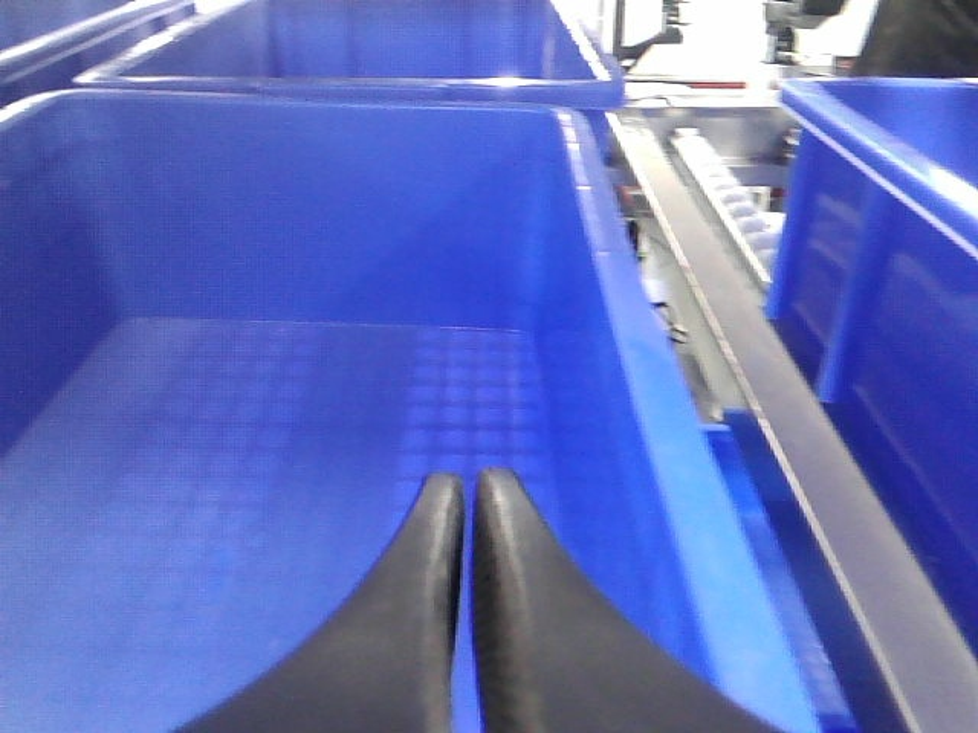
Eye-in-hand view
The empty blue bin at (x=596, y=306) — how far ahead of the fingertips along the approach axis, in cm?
about 17.0 centimeters
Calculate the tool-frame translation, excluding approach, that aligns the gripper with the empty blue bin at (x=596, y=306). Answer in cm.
right: 5.0 centimeters / down: 2.5 centimeters
